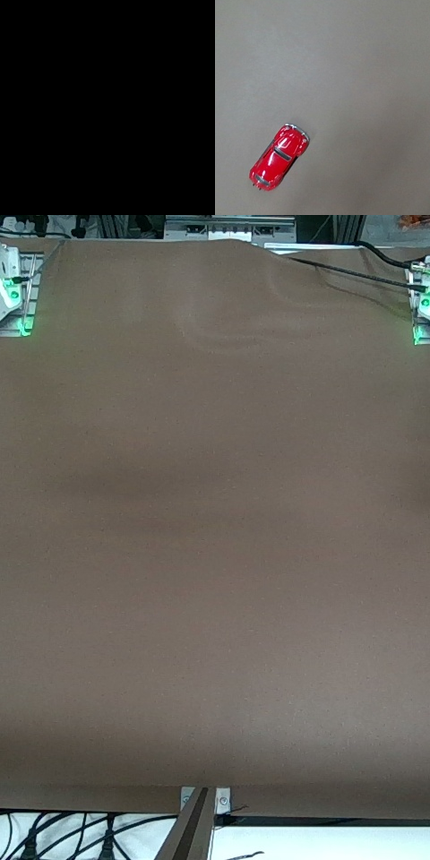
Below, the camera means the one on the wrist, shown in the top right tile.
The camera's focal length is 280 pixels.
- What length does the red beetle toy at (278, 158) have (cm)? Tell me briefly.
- Physically, the red beetle toy at (278, 158) is about 10.8 centimeters in length.
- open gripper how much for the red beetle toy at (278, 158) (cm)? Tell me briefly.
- For the red beetle toy at (278, 158), the width is 4.3 centimeters.
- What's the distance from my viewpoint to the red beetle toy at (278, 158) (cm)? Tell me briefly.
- The z-distance from the camera to the red beetle toy at (278, 158) is 40.5 centimeters.
